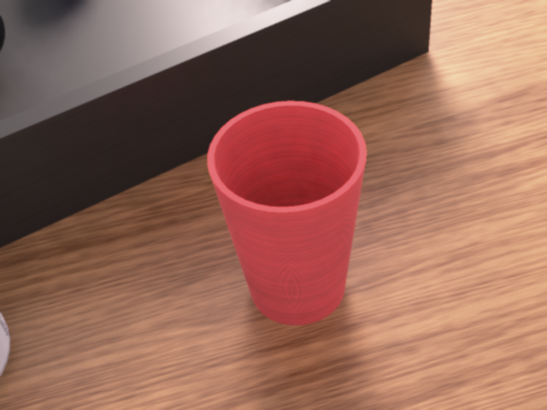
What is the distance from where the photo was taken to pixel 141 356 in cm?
46.0

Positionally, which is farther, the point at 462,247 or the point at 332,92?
the point at 332,92

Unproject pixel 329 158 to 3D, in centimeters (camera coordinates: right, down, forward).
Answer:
(2.8, -2.3, 44.4)

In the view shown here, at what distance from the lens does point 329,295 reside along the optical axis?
1.486ft

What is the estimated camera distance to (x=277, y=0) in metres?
0.663

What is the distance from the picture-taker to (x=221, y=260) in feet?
1.641

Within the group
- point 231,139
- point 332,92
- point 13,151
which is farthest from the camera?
point 332,92

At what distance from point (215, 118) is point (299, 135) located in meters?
0.114

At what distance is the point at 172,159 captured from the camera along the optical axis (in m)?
0.548

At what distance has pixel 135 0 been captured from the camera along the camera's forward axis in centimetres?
67.7

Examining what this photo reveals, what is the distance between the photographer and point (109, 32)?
651 mm

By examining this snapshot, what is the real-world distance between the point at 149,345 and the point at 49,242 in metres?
0.100

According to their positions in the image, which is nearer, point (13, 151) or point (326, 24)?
point (13, 151)

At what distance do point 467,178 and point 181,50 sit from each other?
18.5cm

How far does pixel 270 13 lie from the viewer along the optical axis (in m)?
0.530

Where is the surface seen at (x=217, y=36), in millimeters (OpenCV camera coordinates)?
(-33, -99, 518)

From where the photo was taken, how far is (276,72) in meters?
0.548

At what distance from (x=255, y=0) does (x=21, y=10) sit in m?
0.179

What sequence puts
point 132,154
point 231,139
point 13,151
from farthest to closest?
point 132,154, point 13,151, point 231,139

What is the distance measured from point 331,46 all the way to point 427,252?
15.1cm

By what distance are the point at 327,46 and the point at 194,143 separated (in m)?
0.104

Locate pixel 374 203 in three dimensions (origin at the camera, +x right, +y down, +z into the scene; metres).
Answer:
(0.059, -0.001, 0.521)
